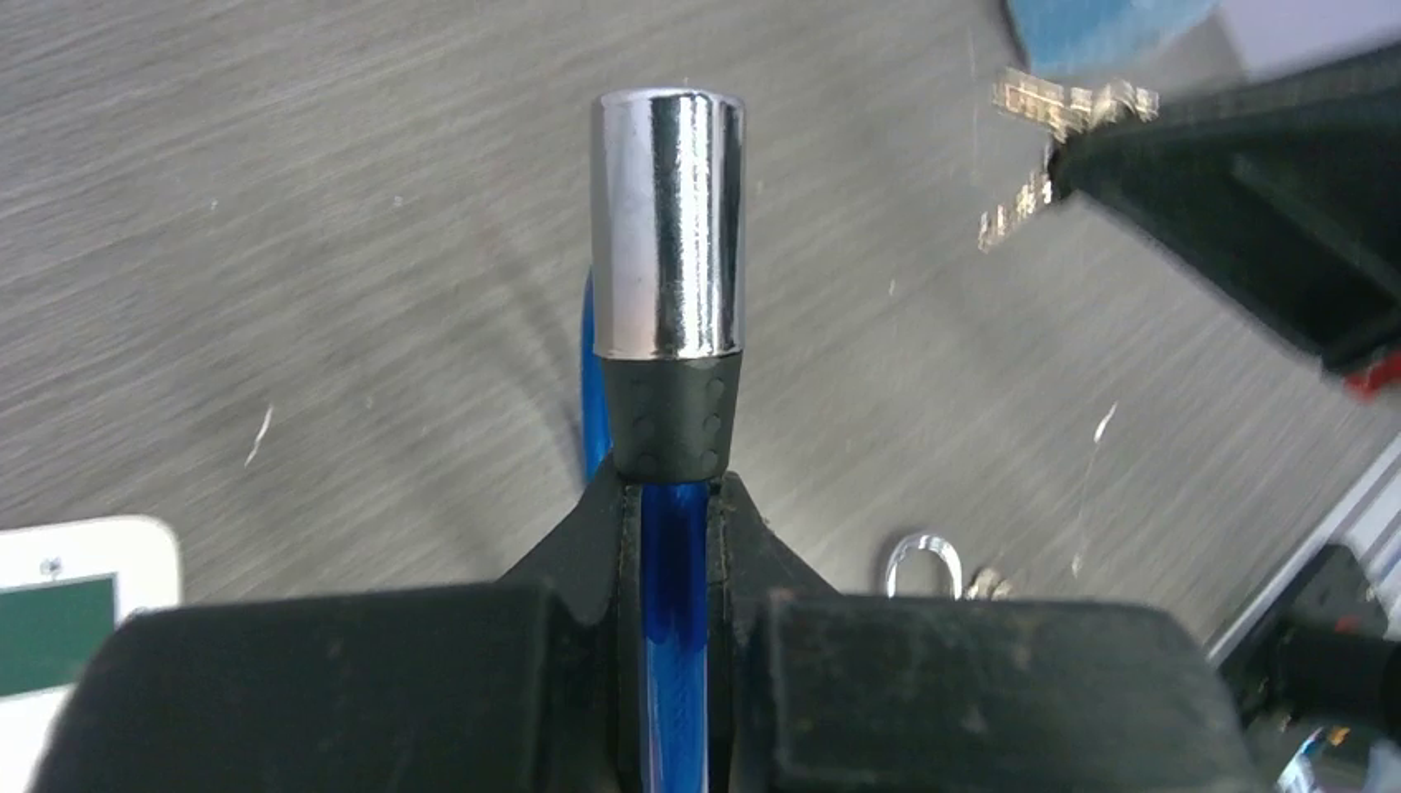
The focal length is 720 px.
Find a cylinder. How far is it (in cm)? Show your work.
Location: (668, 131)
Edges: (667, 90), (667, 359)
Span in the image = 359 - 90 = 269 px
Actual span ≈ 3.8 cm
Distance from the camera = focal length * actual span / span in the image = 720 * 3.8 / 269 = 10.2 cm
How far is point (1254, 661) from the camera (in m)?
0.439
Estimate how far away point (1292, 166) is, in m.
0.158
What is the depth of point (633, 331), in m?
0.107
